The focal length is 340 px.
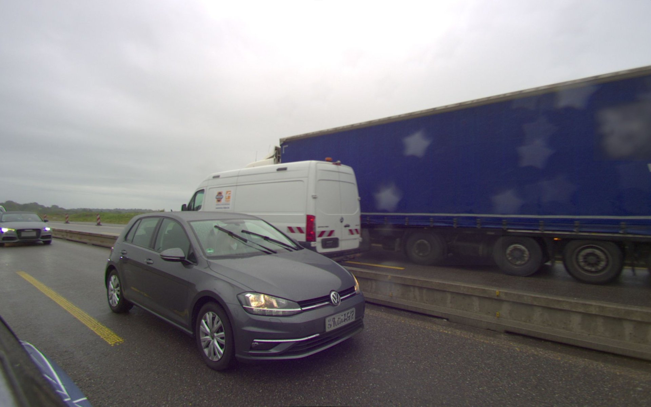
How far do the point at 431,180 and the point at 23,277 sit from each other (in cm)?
969

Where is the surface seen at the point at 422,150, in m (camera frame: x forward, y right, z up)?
(8.87, 2.68, 1.32)

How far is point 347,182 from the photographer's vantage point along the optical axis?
22.2ft

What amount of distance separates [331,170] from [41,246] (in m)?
14.4

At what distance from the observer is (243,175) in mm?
9156

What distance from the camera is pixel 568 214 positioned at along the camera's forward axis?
22.4 ft

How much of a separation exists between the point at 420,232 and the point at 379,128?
3.70 meters

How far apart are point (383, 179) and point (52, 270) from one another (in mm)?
8315

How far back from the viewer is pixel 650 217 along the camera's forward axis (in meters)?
6.03

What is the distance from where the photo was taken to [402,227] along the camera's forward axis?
6.41 meters

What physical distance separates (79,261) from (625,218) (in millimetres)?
13304

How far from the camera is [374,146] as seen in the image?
9843mm

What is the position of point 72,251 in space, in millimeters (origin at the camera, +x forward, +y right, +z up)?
(12850, -9434, -1796)

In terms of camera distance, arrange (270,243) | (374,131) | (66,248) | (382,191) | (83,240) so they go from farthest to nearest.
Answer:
(83,240) > (66,248) > (374,131) > (382,191) > (270,243)

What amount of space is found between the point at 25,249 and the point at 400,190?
15408 millimetres

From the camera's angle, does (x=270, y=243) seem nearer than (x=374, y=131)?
Yes

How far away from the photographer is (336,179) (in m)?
6.93

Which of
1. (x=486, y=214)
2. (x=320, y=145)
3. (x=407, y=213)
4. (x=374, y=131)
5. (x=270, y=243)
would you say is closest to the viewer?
(x=270, y=243)

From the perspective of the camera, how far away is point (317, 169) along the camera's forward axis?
735cm

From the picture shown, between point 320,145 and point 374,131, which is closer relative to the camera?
point 374,131

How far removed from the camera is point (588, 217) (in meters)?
6.62

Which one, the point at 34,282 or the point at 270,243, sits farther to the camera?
the point at 34,282

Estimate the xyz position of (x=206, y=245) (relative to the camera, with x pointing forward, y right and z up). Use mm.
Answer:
(5170, -1744, -635)
